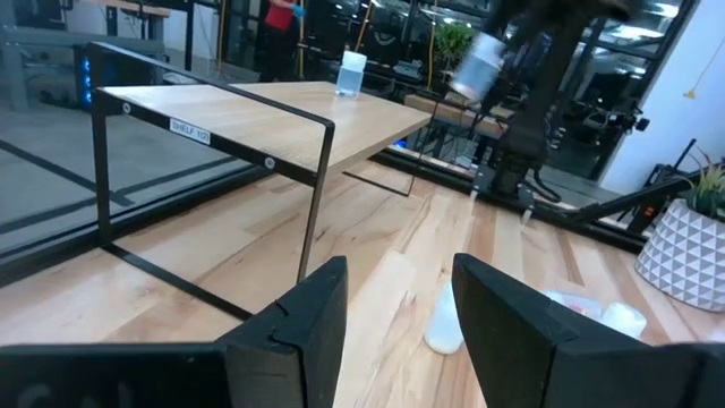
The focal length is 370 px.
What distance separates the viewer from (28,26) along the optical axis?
8.582 ft

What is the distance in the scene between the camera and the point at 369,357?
301 mm

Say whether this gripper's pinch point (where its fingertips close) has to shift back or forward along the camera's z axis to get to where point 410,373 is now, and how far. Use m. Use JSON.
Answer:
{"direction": "forward", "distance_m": 0.187}

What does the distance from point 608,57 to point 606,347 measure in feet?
14.856

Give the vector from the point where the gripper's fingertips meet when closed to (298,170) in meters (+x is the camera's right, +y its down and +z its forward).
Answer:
(-0.055, -0.044, 0.135)

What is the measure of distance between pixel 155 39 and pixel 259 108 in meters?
3.829

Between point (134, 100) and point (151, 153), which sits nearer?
point (134, 100)

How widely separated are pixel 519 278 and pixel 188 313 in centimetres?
39.6

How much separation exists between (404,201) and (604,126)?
1.748m

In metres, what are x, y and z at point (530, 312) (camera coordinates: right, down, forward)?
(0.031, 0.020, 0.069)

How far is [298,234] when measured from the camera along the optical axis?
1.478 ft

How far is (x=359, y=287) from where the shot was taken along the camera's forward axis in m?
0.384

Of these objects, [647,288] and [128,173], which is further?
[128,173]

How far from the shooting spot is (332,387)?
3.29 inches

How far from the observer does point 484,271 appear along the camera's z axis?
0.300ft

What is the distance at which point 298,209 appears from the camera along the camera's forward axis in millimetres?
506

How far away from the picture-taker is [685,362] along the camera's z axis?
3.7cm

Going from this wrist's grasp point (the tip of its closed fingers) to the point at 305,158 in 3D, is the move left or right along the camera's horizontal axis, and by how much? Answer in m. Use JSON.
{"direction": "left", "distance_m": 0.053}

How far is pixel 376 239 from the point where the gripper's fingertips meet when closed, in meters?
0.375

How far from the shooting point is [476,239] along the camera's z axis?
1.837 ft

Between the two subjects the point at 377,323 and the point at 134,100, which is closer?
the point at 134,100

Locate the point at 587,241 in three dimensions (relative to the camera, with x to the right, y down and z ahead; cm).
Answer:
(40.5, 6.3, 66.7)

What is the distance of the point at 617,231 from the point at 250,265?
68.9 centimetres

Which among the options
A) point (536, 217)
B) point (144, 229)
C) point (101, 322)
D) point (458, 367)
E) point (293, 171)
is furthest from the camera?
point (536, 217)

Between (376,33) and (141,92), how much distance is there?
319.2 cm

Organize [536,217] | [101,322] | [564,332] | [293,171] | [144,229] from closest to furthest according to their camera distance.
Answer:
1. [564,332]
2. [293,171]
3. [101,322]
4. [144,229]
5. [536,217]

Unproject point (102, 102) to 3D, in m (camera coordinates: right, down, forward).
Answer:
(-0.210, -0.084, 0.289)
